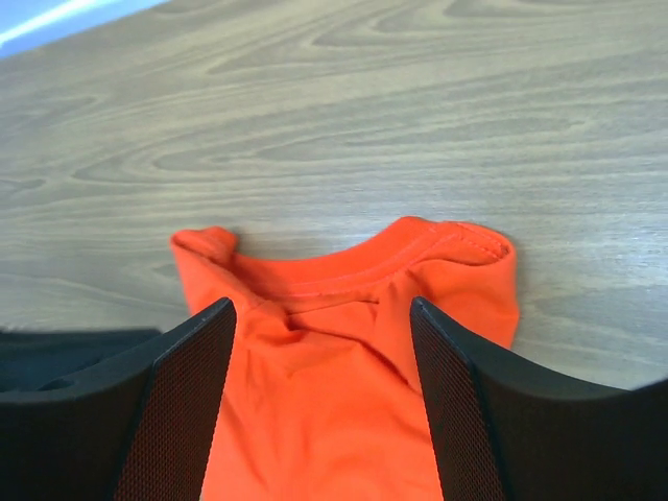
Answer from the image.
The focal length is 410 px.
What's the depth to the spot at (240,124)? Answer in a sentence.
It's 31.2 centimeters away.
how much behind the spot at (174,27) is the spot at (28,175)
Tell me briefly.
Something like 10.5 centimeters.
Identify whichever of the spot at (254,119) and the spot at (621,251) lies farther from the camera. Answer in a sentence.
The spot at (254,119) is deeper.
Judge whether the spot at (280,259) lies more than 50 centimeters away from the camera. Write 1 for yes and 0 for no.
0
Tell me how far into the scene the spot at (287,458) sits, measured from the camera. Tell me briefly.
Estimated at 28.7 centimeters.
